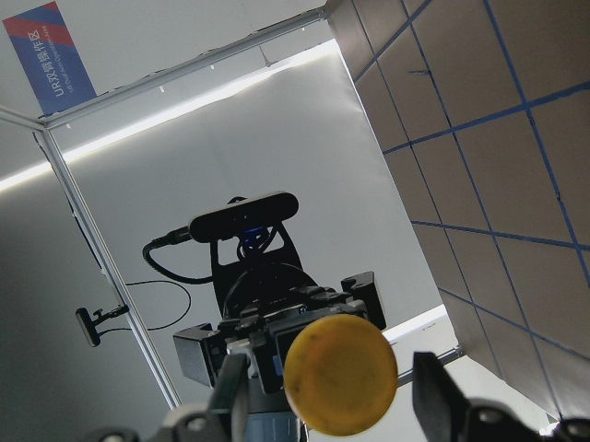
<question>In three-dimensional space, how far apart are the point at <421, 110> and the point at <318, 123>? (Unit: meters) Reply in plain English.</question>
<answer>roughly 1.55 m</answer>
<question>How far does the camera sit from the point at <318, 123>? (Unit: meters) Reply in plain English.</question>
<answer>The depth is 2.51 m.</answer>
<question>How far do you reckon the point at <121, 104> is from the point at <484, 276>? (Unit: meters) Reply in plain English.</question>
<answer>Looks like 1.19 m.</answer>
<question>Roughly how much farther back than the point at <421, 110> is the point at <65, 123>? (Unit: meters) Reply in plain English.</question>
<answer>Roughly 0.34 m farther from the camera.</answer>
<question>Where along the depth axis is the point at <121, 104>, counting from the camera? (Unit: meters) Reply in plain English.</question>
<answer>It's 1.38 m away.</answer>
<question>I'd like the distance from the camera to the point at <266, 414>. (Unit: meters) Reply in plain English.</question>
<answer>Maybe 0.42 m.</answer>
